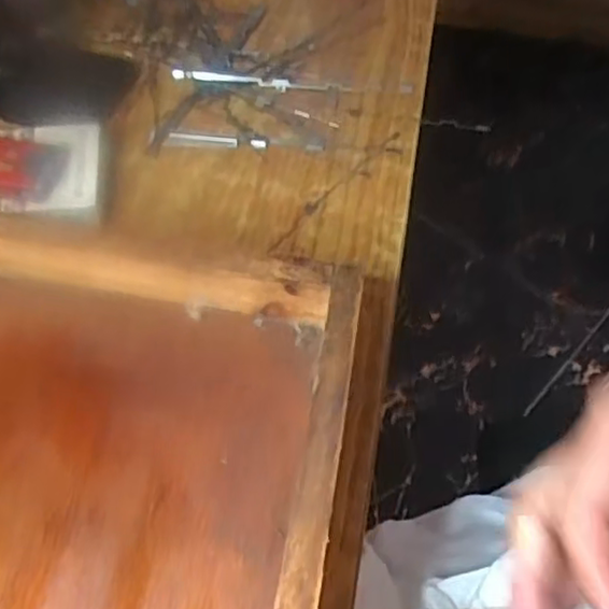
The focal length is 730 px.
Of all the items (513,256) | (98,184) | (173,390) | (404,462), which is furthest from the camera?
(513,256)

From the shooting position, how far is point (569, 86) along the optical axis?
1.58 meters

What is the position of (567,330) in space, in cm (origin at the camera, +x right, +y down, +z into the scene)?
(45.0, 4.4, 123.2)

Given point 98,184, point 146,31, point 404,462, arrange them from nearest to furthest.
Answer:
point 98,184 → point 146,31 → point 404,462

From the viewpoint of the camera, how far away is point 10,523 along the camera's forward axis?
0.800 ft

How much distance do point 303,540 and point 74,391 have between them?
0.11 m

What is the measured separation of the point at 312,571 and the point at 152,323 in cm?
12.0

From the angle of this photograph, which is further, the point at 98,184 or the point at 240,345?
the point at 98,184

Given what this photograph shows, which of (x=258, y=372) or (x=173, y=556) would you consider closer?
(x=173, y=556)

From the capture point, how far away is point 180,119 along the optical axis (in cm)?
40.6

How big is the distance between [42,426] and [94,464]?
25 mm

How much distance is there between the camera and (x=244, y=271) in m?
0.27

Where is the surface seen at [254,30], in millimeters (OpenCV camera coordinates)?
(-31, -172, 450)

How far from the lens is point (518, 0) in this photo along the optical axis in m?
1.47

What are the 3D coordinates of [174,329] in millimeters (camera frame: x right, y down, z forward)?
(-51, 10, 285)

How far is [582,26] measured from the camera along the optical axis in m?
1.55

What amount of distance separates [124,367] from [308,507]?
0.10m

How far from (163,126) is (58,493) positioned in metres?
0.22

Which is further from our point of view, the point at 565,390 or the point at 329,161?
the point at 565,390

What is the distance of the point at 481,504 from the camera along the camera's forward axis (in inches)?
19.34

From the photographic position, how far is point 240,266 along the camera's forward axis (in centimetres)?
27.2

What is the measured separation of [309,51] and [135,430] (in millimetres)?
277

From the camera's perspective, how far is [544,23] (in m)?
1.52
